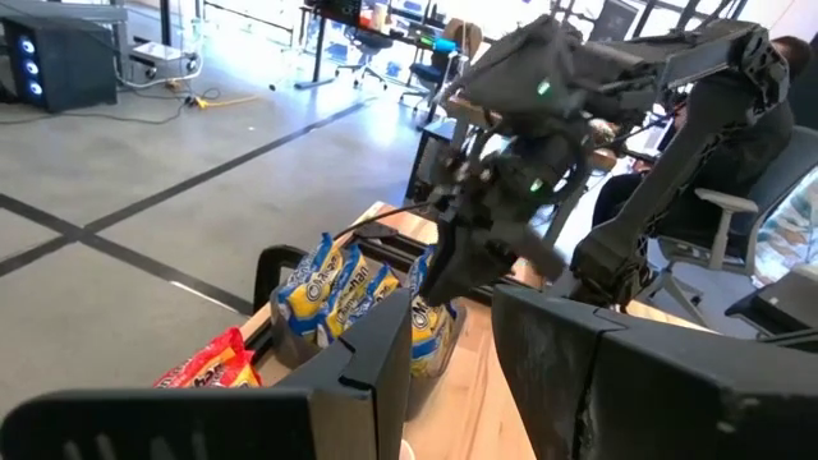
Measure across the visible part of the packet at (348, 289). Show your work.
True size: about 11.4 cm
Edges: (321, 346), (364, 256)
Size in pixels = sqrt((364 - 321)^2 + (346 - 256)^2) = 100 px
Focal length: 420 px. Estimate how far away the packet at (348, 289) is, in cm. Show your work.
Distance from the camera = focal length * true size / size in pixels = 420 * 11.4 / 100 = 47.9 cm
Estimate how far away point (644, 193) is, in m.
0.555
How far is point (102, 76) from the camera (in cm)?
265.9
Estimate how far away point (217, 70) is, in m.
3.930
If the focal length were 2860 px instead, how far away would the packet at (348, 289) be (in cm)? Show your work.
Distance from the camera = focal length * true size / size in pixels = 2860 * 11.4 / 100 = 326.0 cm
